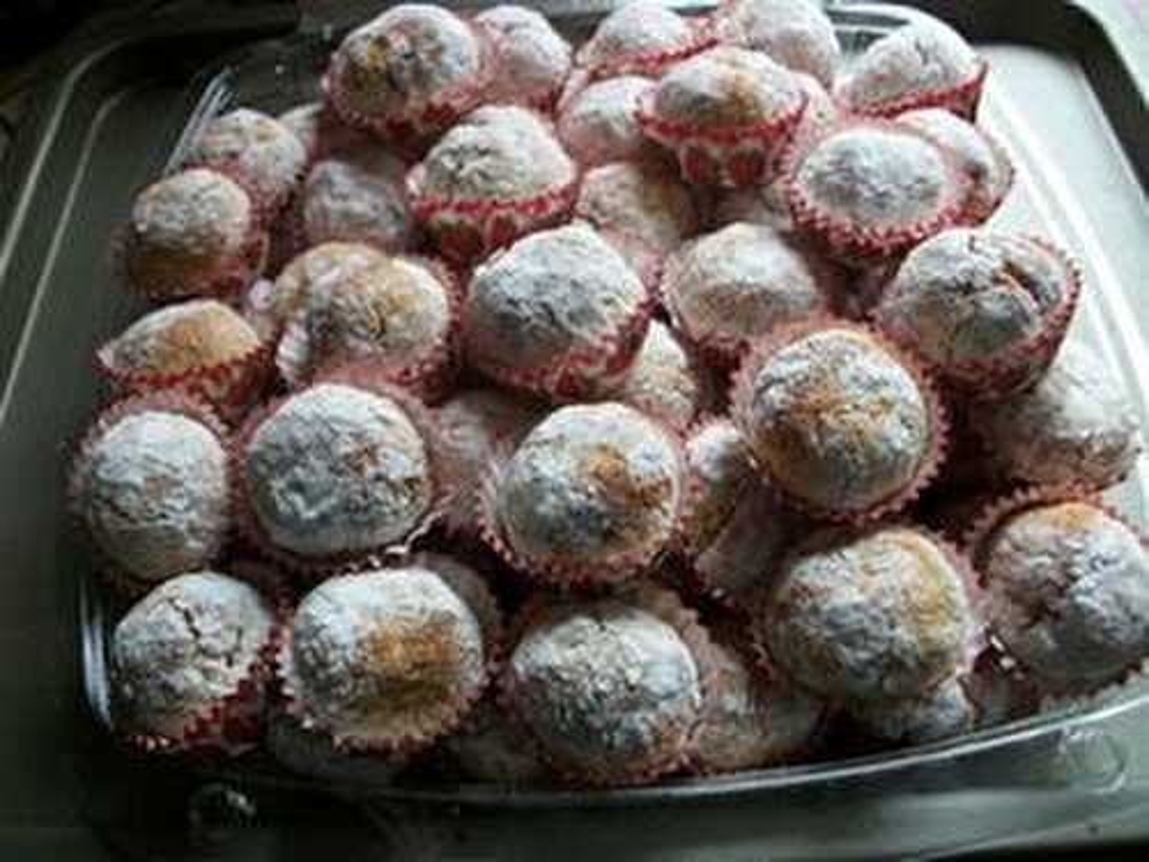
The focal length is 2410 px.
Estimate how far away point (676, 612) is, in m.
0.43
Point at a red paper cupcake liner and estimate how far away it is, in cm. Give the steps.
Location: (901, 359)
Endpoints: (754, 348), (931, 481)
Span in pixels = √((931 − 754)² + (481 − 348)²) = 221 px
Actual span ≈ 4.1 cm
Distance from the camera = focal length × actual span / span in pixels = 2410 × 4.1 / 221 = 44.7 cm
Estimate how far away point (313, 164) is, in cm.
53.3
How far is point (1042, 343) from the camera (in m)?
0.45
